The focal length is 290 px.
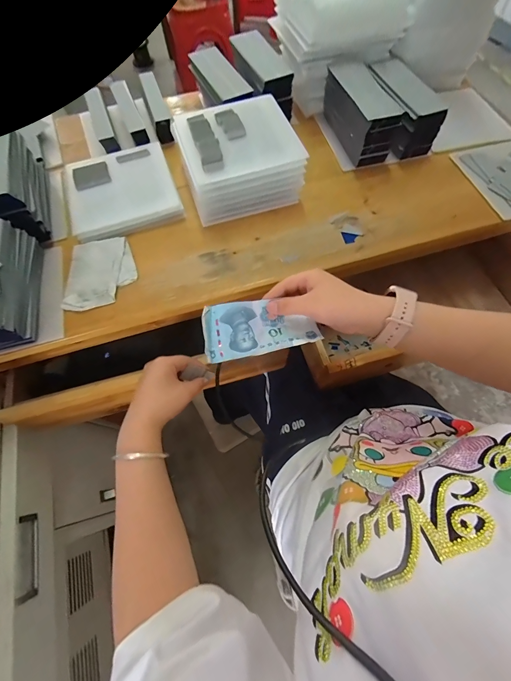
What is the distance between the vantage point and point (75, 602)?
0.481m

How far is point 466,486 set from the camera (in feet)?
0.649

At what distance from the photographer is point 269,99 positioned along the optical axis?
449 millimetres

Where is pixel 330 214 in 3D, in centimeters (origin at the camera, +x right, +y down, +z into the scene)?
(11.7, -19.7, 45.5)

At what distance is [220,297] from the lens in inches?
15.81

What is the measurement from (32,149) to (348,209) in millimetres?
552

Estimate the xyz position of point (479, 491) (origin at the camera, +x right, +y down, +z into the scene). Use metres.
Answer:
(0.146, 0.098, 0.190)

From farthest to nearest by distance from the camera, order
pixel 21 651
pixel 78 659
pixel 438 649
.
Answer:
pixel 78 659, pixel 21 651, pixel 438 649

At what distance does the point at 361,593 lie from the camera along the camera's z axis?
0.173m

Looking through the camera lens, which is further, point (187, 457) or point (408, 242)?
point (187, 457)

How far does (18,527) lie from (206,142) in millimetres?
615

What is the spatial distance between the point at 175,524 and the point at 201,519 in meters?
0.751

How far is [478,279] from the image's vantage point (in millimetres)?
586

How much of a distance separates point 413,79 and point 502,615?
654mm

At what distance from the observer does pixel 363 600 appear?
171 millimetres

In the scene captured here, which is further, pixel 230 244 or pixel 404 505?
pixel 230 244

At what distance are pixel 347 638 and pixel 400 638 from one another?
3.2cm

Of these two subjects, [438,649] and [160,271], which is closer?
[438,649]

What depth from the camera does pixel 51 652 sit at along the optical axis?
0.415 meters

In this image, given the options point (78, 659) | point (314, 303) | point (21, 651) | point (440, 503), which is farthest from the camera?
point (78, 659)

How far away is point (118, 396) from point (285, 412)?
287 millimetres

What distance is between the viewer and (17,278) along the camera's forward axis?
36.2 centimetres

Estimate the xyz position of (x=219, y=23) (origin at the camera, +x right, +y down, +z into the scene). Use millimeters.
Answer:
(-185, -1636, 1503)
